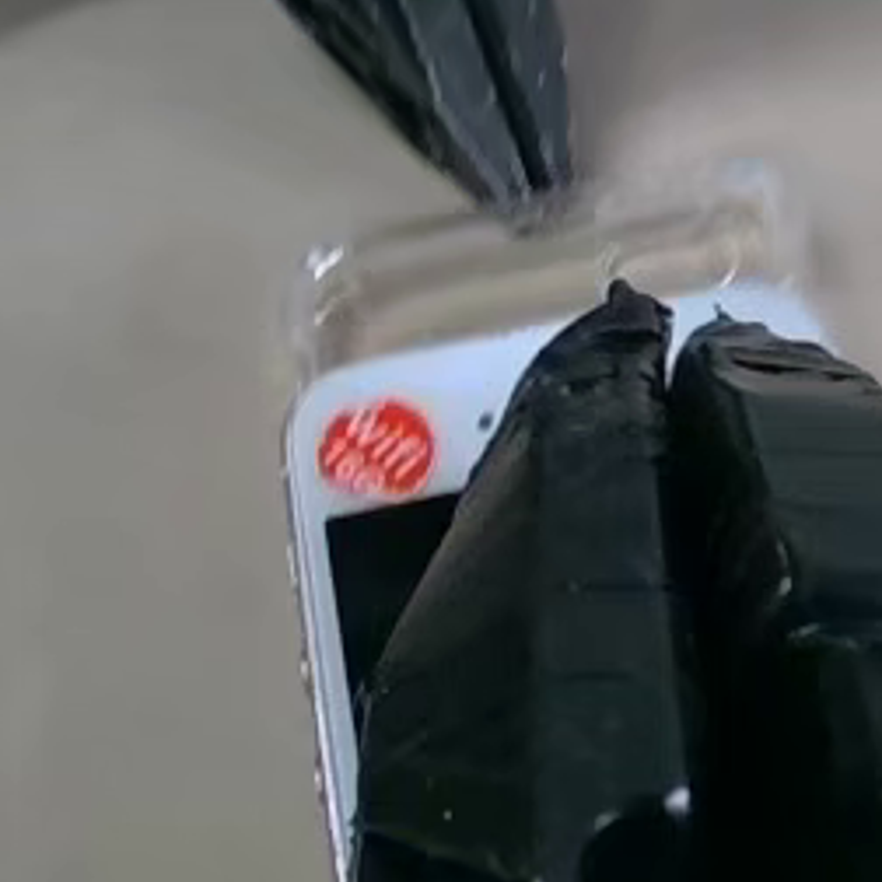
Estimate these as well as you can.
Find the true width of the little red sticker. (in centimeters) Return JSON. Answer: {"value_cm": 1.2}
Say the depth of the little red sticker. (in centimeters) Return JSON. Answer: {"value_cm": 14.1}
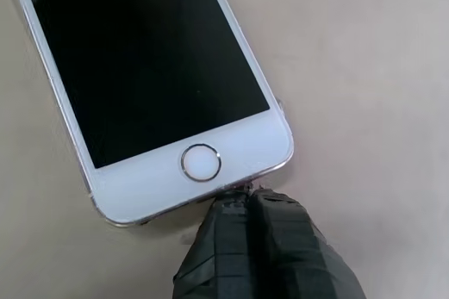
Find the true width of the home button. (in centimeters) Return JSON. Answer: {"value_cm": 1.1}
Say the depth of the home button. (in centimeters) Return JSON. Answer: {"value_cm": 9.5}
